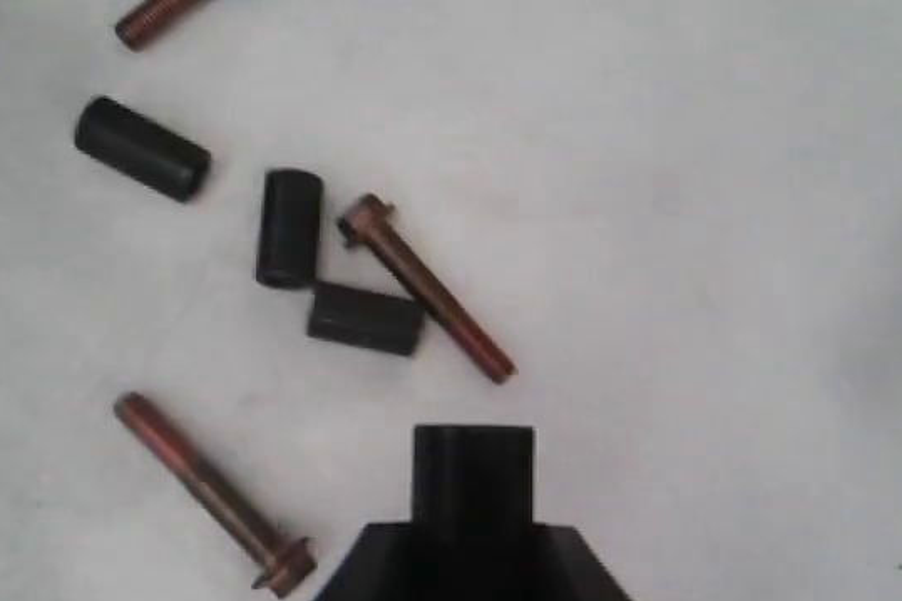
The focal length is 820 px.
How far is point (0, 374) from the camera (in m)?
0.218
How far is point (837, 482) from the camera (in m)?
0.275
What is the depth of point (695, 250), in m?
0.270
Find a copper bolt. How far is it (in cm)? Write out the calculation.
Position in the image: (367, 226)
Endpoints: (351, 208), (514, 371)
Size in pixels = sqrt((514 - 351)^2 + (371 - 208)^2) = 231 px
Real size: about 6.7 cm
Depth = focal length * real size / size in pixels = 820 * 6.7 / 231 = 23.8 cm
